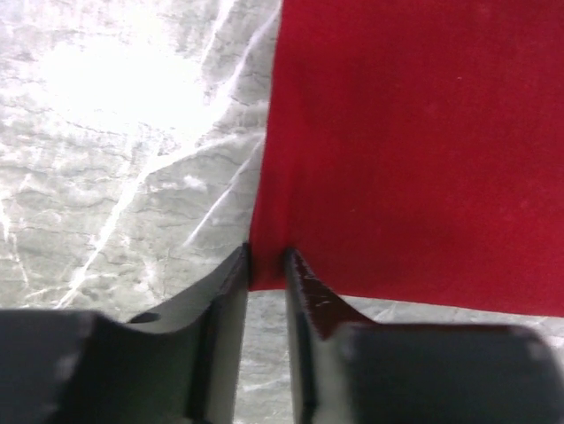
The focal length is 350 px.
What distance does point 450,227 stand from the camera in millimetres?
137

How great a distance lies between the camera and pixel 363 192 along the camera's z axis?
0.428ft

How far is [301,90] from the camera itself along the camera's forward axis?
0.374ft

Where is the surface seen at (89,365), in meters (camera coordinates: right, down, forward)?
(-0.019, 0.015, 0.034)

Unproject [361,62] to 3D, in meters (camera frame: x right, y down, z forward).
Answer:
(0.025, -0.047, 0.108)

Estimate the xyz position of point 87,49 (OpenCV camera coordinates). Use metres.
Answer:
(-0.061, -0.051, 0.108)

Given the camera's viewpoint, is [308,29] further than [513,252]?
No

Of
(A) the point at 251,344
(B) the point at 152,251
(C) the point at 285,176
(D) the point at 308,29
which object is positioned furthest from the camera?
(A) the point at 251,344

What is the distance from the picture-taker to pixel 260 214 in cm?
13.7

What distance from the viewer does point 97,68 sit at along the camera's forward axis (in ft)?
0.364

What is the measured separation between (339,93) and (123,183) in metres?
0.086

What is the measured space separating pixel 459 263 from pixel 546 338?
10.6 cm

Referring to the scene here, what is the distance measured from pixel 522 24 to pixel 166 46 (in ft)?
0.353

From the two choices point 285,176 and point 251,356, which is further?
point 251,356

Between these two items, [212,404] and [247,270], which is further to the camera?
[247,270]

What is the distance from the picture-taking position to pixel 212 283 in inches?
3.93

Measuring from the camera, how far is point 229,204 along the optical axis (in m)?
0.140

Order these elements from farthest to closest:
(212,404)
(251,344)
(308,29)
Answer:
1. (251,344)
2. (308,29)
3. (212,404)

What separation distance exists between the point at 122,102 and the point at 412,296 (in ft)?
0.469

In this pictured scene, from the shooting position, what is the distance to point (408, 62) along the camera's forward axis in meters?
0.107

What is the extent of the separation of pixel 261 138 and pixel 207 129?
1.9 centimetres

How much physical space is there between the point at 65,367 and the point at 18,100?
12.0 cm

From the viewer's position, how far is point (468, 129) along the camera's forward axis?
0.117 meters
